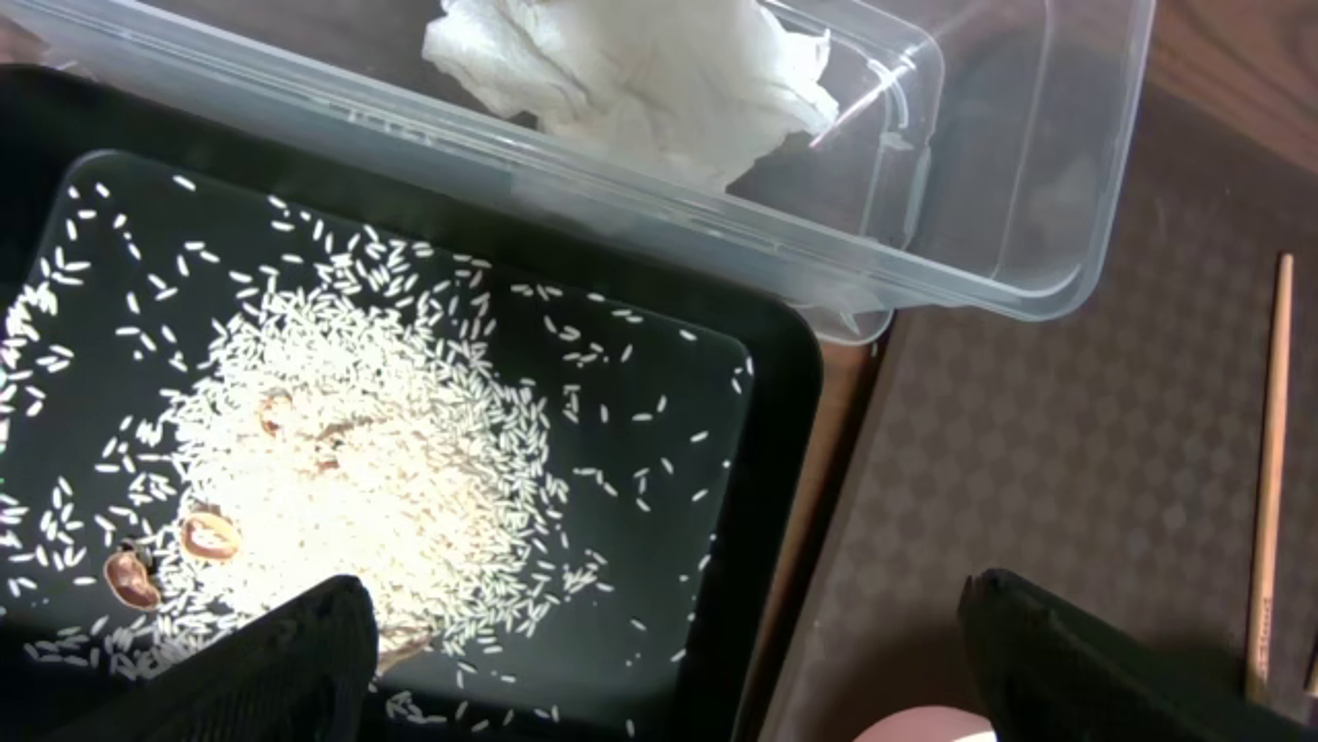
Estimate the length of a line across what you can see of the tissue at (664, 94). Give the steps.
Real size ≈ 12.8 cm
Edge pixels: (476, 94), (828, 94)
Size in pixels = 828 - 476 = 352 px
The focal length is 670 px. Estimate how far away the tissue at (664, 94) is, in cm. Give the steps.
Depth = focal length * real size / size in pixels = 670 * 12.8 / 352 = 24.4 cm
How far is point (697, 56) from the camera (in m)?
0.235
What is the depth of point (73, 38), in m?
0.166
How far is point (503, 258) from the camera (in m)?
0.245
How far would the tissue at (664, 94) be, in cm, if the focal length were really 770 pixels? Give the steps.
Depth = focal length * real size / size in pixels = 770 * 12.8 / 352 = 28.0 cm
